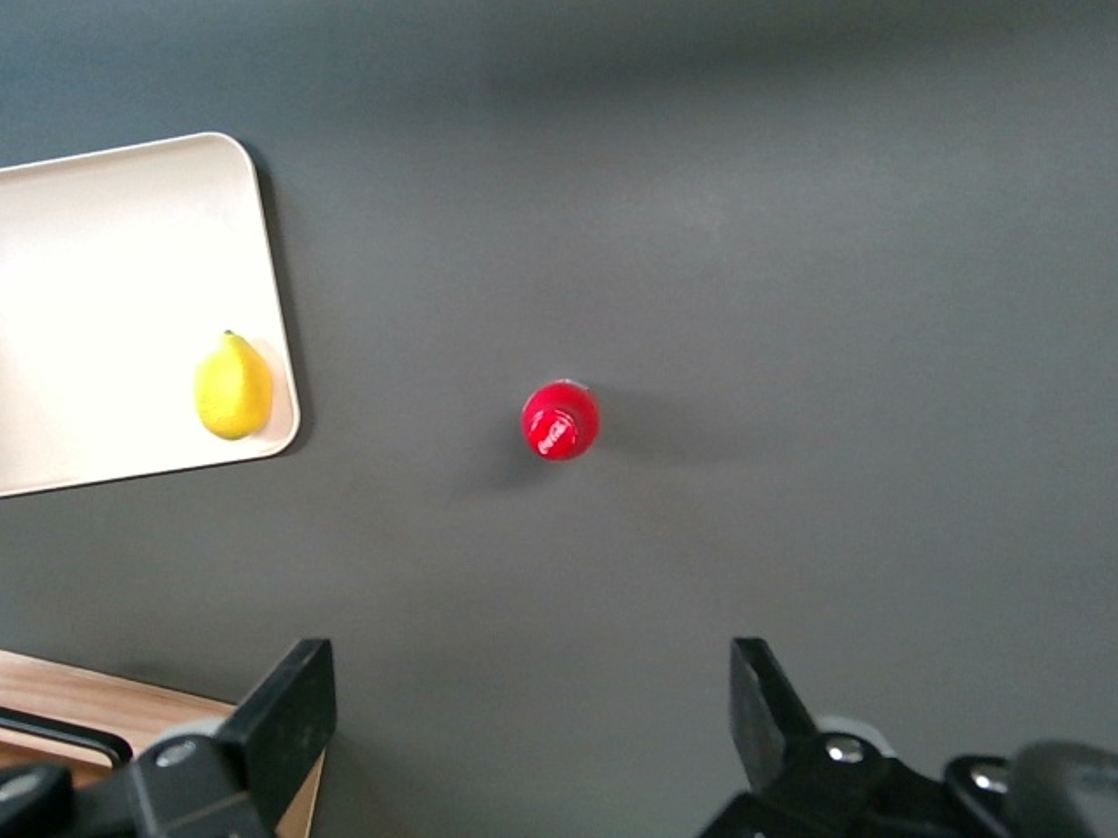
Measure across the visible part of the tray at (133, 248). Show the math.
True size ≈ 26.6 cm
Opposite edges: (104, 152), (152, 471)
Apparent size = √((152 − 104)² + (471 − 152)²) = 323 px
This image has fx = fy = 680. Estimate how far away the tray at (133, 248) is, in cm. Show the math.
Depth = focal length × true size ÷ apparent size = 680 × 26.6 ÷ 323 = 56.0 cm
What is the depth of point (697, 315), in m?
0.547
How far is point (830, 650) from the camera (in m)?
0.566
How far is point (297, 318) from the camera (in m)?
0.555
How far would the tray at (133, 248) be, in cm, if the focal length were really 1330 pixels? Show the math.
Depth = focal length × true size ÷ apparent size = 1330 × 26.6 ÷ 323 = 109.5 cm
